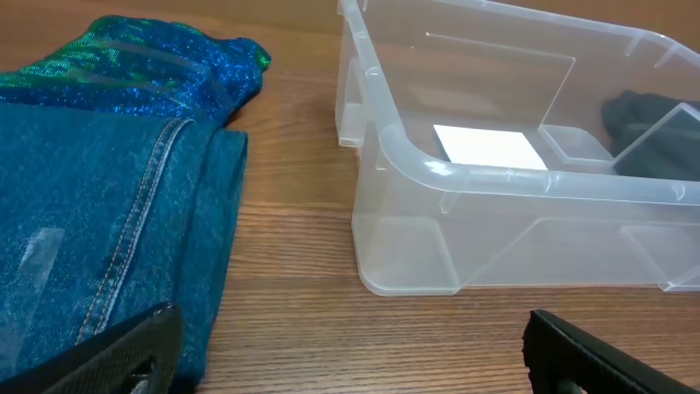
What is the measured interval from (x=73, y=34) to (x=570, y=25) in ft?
1.894

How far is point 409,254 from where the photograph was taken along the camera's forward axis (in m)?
0.222

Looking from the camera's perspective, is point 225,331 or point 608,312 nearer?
point 225,331

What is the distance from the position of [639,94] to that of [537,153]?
140 mm

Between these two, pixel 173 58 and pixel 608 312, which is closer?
pixel 608 312

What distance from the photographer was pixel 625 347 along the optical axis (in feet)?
0.874

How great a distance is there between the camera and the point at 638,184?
6.96 inches

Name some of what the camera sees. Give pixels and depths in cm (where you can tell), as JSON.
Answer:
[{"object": "folded jeans", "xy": [98, 219]}, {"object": "container", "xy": [459, 174], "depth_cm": 15.4}]

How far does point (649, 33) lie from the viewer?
0.403 metres

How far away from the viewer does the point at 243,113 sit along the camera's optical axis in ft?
1.251

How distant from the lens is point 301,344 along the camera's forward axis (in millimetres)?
223

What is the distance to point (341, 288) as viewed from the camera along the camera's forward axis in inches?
10.10

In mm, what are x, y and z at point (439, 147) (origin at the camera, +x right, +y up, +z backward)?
(96, 57, -395)

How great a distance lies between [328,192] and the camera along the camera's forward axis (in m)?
0.322

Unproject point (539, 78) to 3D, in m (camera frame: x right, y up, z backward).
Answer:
(0.226, 0.145, -0.426)

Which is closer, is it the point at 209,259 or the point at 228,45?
the point at 209,259

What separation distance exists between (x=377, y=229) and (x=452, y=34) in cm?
27.1

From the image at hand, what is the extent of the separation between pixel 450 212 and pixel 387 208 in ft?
0.109
